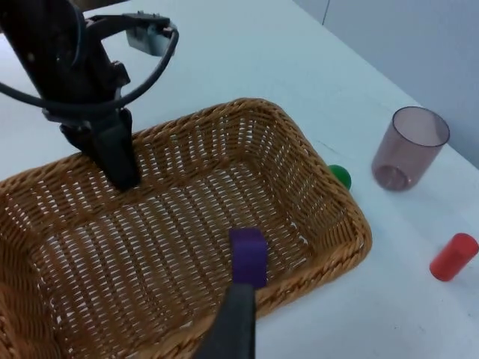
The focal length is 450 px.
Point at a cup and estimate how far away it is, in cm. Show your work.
Location: (411, 146)
Edge pixels: (392, 190), (428, 110)
Apparent size = sqrt((428 - 392)^2 + (190 - 110)^2) = 88 px
True size ≈ 11.3 cm
Depth = focal length * true size / apparent size = 450 * 11.3 / 88 = 57.8 cm
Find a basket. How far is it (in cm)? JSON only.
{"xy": [329, 217], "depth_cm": 46.4}
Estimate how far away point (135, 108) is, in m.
0.666
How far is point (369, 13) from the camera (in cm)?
77.0
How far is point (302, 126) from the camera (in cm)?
68.6
